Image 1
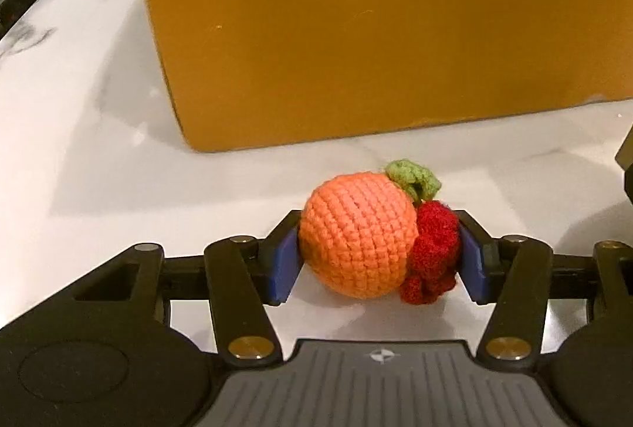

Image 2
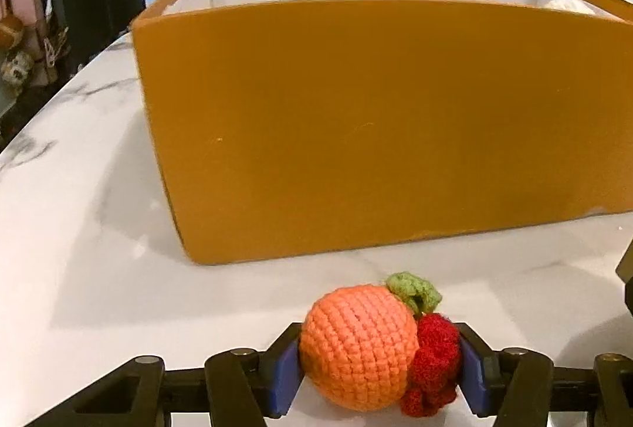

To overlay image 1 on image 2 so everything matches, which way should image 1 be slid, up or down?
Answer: down
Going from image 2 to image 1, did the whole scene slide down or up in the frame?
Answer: up
